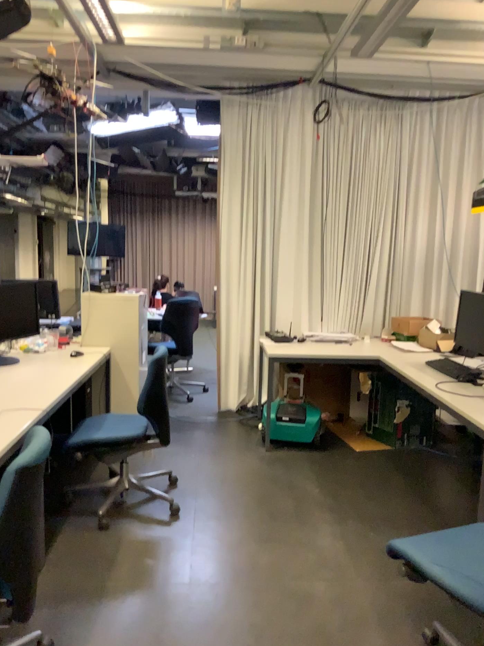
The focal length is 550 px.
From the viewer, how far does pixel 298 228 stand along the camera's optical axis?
4.80 meters

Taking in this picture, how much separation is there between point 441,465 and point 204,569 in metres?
2.05

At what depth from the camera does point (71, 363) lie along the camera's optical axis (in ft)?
11.1

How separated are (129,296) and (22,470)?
2530 millimetres

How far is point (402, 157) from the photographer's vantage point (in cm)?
475

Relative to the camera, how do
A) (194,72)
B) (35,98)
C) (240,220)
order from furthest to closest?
(240,220), (194,72), (35,98)

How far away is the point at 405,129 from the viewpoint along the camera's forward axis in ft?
15.5

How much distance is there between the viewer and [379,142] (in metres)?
4.72

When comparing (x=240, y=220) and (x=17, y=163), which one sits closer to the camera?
(x=17, y=163)

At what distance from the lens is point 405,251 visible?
484 cm

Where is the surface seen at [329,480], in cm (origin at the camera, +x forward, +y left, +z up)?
(354, -56, -102)

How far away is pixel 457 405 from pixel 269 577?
4.13 ft

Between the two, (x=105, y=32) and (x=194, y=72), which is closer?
(x=105, y=32)

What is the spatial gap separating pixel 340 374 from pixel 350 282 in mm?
814

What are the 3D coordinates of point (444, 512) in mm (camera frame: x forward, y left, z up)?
(3105, -1143, -1069)

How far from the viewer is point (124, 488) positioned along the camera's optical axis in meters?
3.23

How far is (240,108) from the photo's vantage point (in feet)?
15.1

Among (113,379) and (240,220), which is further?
(240,220)

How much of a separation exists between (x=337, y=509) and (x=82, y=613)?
152 cm

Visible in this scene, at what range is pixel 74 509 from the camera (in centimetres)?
301

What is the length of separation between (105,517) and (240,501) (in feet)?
2.54

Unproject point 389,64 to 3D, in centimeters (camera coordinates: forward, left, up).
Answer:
(404, -108, 189)

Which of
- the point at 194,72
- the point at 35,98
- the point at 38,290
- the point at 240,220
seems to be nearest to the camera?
the point at 35,98
